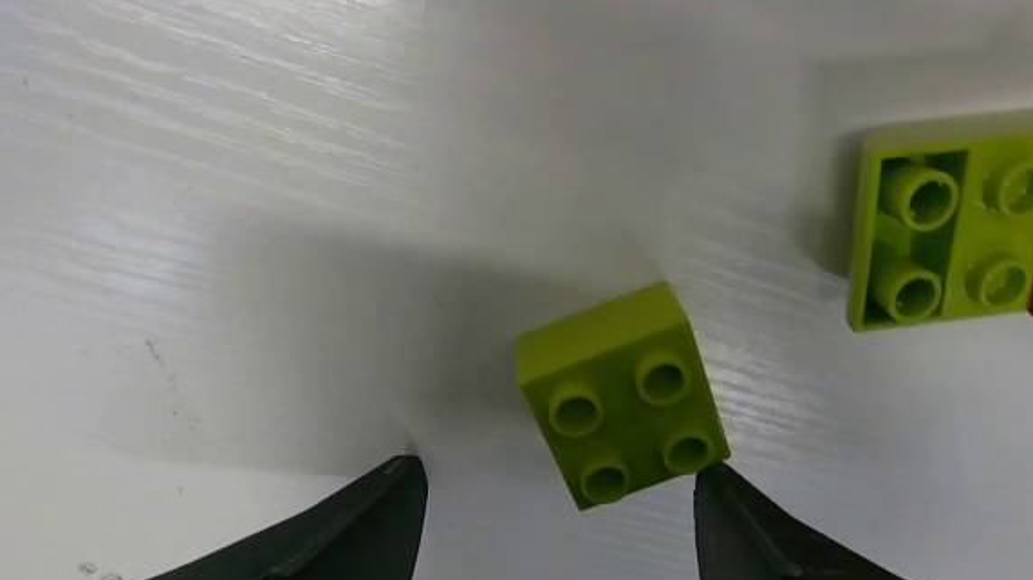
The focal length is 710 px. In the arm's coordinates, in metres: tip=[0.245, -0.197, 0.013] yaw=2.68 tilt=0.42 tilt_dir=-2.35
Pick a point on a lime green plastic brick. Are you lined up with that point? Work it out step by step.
Lime green plastic brick: pixel (611, 378)
Going straight down, the gripper lands at: (547, 461)
Gap right in the image ≈ 0.009 m
Gap up in the image ≈ 0.030 m
Image right, in the arm's axes = (cos(yaw), sin(yaw)) = (cos(2.68), sin(2.68)) = (-0.895, 0.445)
Image up, in the arm's axes = (-sin(yaw), cos(yaw)) = (-0.445, -0.895)
Move = gap right × image right + gap up × image up = 0.009 × (-0.895, 0.445) + 0.030 × (-0.445, -0.895) = (-0.021, -0.023) m
Target = tip + move = (0.245, -0.197) + (-0.021, -0.023) = (0.224, -0.220) m
Length of the move = √((-0.021)² + (-0.023)²) = 0.031 m
Lined up (within 0.02 m)? 0.031 ≥ 0.02, so no
